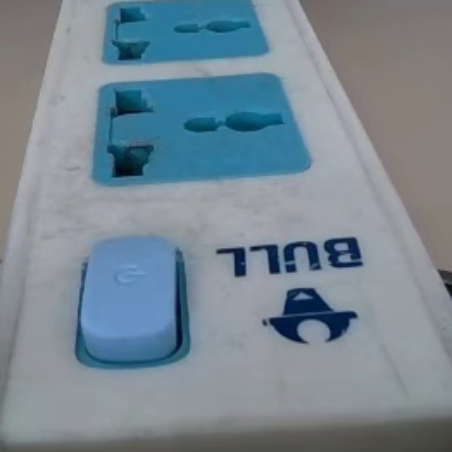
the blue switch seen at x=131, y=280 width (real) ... 10 millimetres
